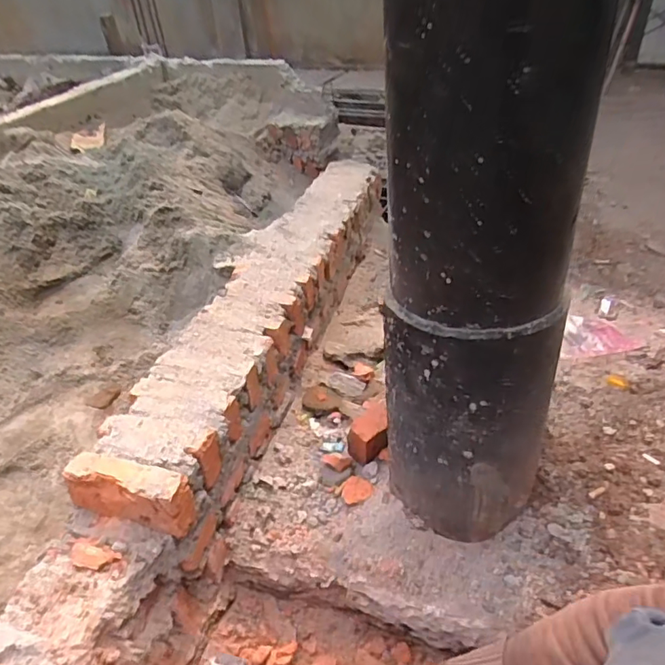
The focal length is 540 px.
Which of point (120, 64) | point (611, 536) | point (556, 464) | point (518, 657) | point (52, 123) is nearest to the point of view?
point (518, 657)

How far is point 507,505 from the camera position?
69.1 cm

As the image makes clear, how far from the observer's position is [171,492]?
25.16 inches

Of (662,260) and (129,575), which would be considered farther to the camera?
(662,260)

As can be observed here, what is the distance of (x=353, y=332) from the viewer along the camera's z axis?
115.8 cm

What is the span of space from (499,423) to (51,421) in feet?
2.753

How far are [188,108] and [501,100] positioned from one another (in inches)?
70.99

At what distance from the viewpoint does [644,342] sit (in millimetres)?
1030

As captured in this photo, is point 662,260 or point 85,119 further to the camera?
point 85,119

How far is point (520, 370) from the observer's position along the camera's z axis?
1.852 feet

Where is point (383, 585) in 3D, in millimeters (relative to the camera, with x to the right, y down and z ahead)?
(67, 332, 710)

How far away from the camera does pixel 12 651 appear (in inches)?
22.40

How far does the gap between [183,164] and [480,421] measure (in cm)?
125.4

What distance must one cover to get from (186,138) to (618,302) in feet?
4.048

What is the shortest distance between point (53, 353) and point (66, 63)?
63.45 inches

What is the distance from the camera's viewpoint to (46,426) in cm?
102.1

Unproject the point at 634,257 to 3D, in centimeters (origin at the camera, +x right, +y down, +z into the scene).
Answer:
(71.7, -17.8, 128.8)

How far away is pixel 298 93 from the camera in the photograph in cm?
182.5

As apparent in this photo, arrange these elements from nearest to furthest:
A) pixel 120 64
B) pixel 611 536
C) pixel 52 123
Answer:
1. pixel 611 536
2. pixel 52 123
3. pixel 120 64

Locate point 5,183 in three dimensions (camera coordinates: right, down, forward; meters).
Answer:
(-0.807, -0.368, 1.338)

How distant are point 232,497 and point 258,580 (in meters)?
0.128

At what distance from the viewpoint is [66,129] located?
1.614m

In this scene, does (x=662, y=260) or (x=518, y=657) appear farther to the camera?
(x=662, y=260)
